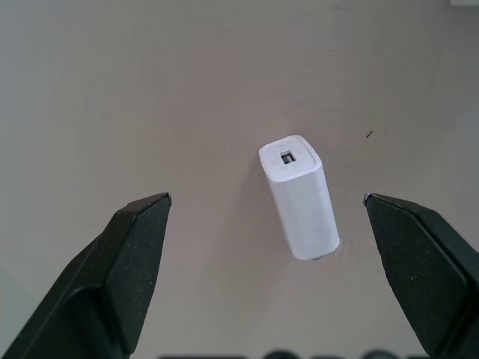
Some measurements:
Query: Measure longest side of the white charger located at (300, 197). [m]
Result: 0.058
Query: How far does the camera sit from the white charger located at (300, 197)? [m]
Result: 0.120
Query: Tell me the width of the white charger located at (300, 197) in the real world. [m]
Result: 0.022
